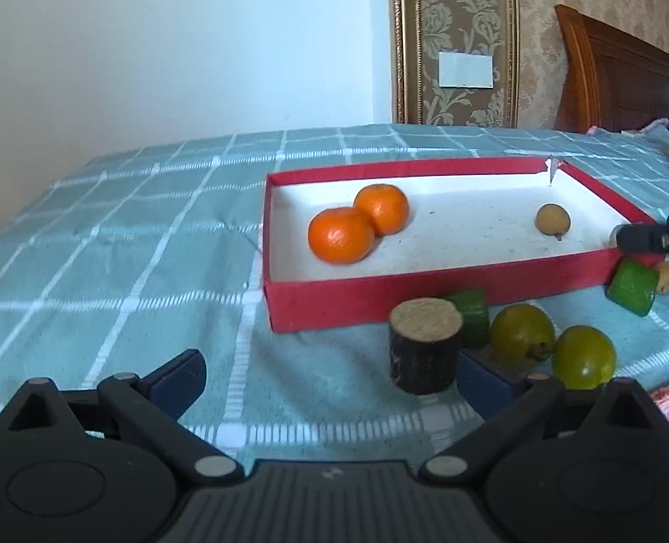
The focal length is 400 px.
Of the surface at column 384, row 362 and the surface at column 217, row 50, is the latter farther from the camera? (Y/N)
Y
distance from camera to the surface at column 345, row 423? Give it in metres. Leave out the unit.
0.166
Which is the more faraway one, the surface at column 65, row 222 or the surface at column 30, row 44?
surface at column 30, row 44
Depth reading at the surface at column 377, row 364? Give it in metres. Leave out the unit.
0.197
